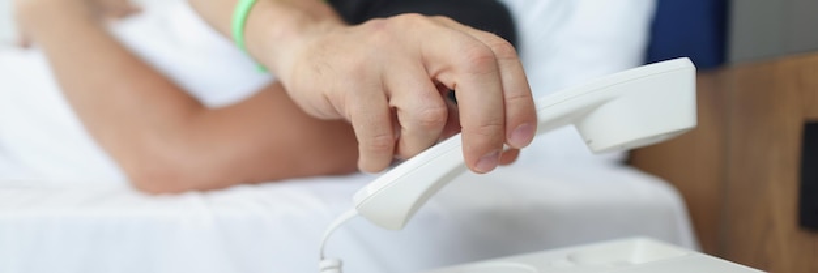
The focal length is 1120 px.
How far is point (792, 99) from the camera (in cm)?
80.4
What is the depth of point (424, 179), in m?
0.609
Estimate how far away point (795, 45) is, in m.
0.805
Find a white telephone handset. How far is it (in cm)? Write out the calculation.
Position in the image: (579, 107)
Opposite edges: (354, 201), (694, 84)
Span in the image = √((694 - 354)² + (201 - 84)²) = 360 px
Physical span ≈ 19.5 cm
Distance from the camera = focal length · physical span / span in the image = 1120 · 19.5 / 360 = 60.7 cm
